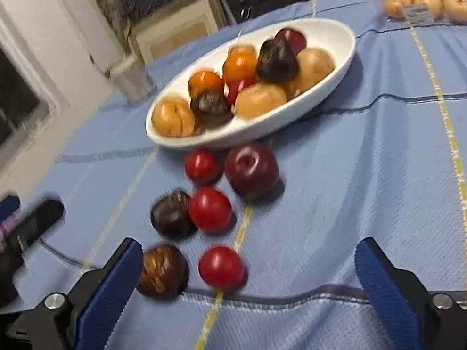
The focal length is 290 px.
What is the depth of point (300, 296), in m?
0.147
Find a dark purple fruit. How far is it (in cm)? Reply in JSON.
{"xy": [172, 214], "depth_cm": 21.1}
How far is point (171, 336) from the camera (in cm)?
16.0
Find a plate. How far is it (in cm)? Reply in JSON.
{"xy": [327, 35], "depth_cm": 31.9}
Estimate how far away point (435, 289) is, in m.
0.115
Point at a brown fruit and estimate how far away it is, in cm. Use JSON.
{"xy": [160, 270], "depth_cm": 17.8}
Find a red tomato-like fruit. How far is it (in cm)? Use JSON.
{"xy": [222, 267], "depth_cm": 15.9}
